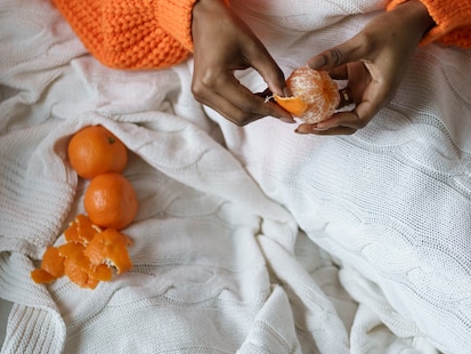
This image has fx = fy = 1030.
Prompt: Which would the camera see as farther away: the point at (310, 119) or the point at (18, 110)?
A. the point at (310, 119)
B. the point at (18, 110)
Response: B

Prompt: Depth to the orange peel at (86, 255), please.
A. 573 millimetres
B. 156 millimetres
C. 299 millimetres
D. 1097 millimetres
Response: D

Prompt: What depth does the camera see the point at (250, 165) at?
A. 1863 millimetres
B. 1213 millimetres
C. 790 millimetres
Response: B

